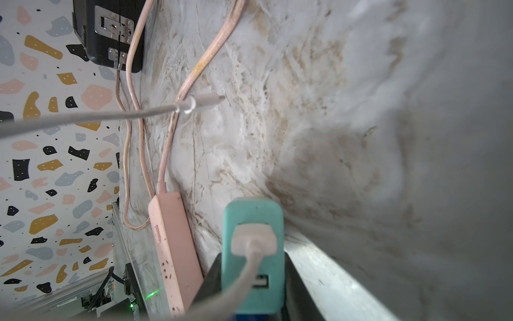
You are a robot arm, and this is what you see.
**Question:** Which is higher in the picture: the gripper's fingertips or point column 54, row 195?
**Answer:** In the picture, point column 54, row 195 appears higher than the gripper's fingertips.

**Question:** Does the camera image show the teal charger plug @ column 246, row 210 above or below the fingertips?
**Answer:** In the camera image, the teal charger plug @ column 246, row 210 is above the fingertips.

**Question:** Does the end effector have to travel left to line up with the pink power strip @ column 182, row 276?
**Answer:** yes

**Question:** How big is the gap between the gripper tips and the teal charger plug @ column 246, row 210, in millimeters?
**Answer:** I estimate 32 millimeters.

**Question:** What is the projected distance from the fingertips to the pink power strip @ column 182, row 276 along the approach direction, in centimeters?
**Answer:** 4.9 centimeters from the fingertips.

